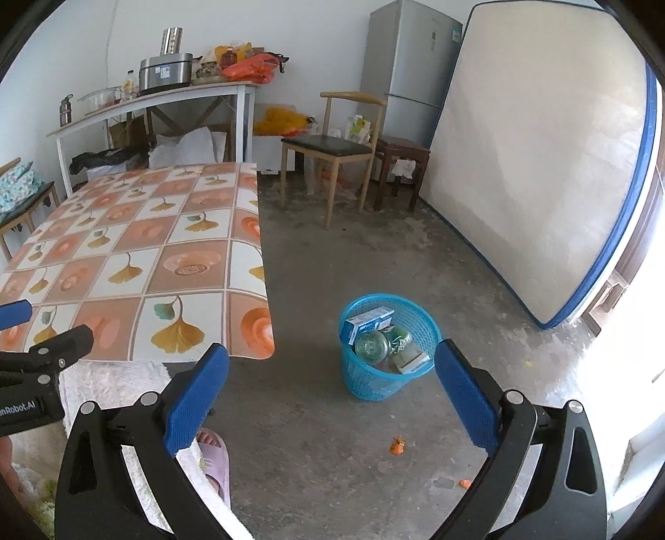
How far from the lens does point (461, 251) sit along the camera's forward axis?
1.35 metres

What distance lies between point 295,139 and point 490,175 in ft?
3.71

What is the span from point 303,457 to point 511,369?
788 millimetres

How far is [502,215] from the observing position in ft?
3.77

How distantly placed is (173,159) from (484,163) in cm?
189.8

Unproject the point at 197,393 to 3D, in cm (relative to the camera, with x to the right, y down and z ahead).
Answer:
(-4.8, 4.3, 7.6)

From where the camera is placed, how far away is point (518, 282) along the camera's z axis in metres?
1.06

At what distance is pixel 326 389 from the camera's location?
2.148 feet

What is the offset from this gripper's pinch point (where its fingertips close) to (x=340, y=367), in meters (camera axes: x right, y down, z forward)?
(0.030, 0.236, 0.587)

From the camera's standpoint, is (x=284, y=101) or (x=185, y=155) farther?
(x=284, y=101)

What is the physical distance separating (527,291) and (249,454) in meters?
1.35

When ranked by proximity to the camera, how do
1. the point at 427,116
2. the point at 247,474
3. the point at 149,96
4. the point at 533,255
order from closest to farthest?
the point at 247,474 < the point at 149,96 < the point at 533,255 < the point at 427,116

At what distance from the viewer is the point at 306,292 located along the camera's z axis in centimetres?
94.5

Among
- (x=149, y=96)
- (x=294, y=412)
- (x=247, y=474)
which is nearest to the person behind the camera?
(x=247, y=474)

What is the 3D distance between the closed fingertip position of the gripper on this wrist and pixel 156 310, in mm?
189

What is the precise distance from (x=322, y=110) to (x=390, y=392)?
2374 millimetres

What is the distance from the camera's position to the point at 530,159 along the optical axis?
2.980 feet

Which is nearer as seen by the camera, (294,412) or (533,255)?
(294,412)

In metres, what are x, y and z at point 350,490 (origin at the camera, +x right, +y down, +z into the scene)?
(0.049, 0.506, 0.438)

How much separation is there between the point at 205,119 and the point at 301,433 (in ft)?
6.87

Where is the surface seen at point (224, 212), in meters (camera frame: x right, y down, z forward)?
(-0.170, -0.101, 0.381)

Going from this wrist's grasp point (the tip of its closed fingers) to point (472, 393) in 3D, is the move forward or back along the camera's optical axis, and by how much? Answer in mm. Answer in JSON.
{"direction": "back", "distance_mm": 56}

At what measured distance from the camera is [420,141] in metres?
1.78

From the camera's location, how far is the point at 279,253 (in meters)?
1.11

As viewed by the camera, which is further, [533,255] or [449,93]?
[449,93]

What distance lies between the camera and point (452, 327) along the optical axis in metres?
0.89

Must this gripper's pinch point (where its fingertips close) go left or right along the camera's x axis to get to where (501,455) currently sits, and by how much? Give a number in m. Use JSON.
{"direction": "right", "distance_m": 0.044}
